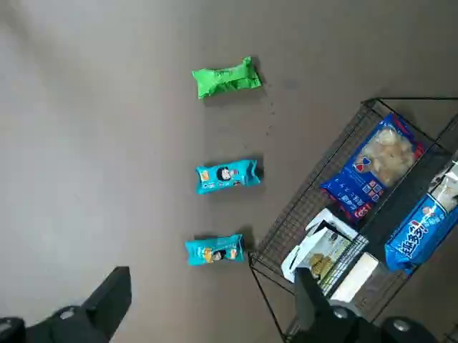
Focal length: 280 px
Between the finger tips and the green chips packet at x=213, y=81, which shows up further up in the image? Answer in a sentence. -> The green chips packet at x=213, y=81 is further up in the image.
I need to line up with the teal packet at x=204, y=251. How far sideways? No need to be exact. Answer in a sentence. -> The arm's lateral step to align the jaws with the teal packet at x=204, y=251 is 0.04 metres left.
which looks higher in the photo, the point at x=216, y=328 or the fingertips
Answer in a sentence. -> In the photo, the fingertips appear higher than the point at x=216, y=328.
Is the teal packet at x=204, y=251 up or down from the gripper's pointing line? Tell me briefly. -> It's down.
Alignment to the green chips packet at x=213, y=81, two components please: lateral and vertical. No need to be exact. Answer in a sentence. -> Relative to where the gripper currently aims, the green chips packet at x=213, y=81 lies 0.02 metres left and 0.18 metres up.
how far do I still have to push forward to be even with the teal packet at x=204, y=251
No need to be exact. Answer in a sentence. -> Ignoring sideways offset, the teal packet at x=204, y=251 is ahead of the fingertips along the gripper's axis by 0.39 metres.
